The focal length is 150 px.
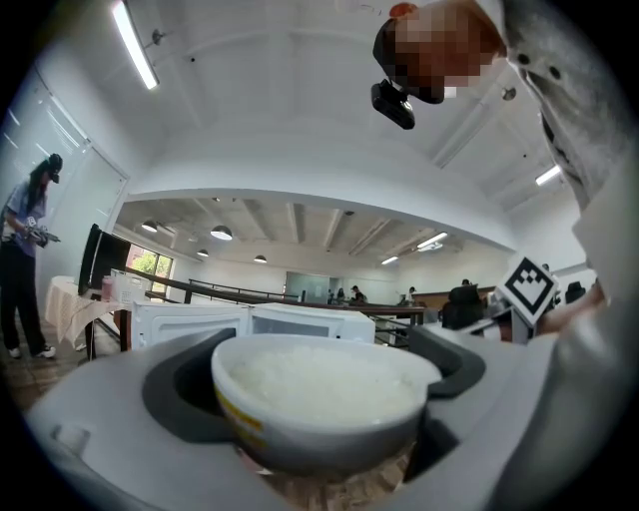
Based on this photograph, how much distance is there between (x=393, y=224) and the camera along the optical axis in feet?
14.26

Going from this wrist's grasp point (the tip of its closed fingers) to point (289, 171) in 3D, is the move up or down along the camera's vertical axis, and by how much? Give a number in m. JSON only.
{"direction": "up", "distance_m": 1.079}

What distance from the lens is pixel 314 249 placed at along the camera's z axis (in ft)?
19.99

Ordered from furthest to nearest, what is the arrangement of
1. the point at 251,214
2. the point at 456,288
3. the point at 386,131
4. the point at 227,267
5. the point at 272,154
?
the point at 227,267, the point at 251,214, the point at 386,131, the point at 272,154, the point at 456,288

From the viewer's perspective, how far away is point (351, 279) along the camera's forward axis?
19.047ft

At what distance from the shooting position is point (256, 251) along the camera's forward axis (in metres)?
5.68

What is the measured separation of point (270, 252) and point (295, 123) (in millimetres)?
4671

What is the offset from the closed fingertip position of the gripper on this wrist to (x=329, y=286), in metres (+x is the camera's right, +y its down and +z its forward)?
(0.315, 1.218, 5.897)

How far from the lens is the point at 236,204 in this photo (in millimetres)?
4054

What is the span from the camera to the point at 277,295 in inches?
214.66

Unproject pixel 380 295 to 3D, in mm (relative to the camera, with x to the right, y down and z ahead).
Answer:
(2381, 1633, 5751)

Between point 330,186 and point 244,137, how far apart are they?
159.4 centimetres

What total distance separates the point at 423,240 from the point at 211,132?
6126 millimetres

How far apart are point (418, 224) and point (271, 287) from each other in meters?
5.15

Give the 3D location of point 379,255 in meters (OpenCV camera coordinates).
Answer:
(2.479, -0.029, 6.204)

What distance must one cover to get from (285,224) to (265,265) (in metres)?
1.79

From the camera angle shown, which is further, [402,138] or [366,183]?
[402,138]

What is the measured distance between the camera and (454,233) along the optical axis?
6.189ft

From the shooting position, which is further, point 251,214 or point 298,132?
point 251,214

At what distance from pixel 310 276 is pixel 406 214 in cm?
479.7

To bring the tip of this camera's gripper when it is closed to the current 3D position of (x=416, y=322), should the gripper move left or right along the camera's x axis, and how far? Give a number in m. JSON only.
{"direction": "right", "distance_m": 1.079}

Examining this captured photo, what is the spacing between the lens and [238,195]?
1.64 m

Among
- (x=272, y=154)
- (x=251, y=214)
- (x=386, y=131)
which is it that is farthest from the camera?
(x=251, y=214)

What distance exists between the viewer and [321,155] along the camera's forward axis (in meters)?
1.77

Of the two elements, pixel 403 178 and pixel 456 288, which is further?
pixel 403 178

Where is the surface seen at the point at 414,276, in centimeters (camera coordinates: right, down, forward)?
(363.0, 83.5, 532.0)

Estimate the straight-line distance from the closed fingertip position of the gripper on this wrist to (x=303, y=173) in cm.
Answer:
189.4
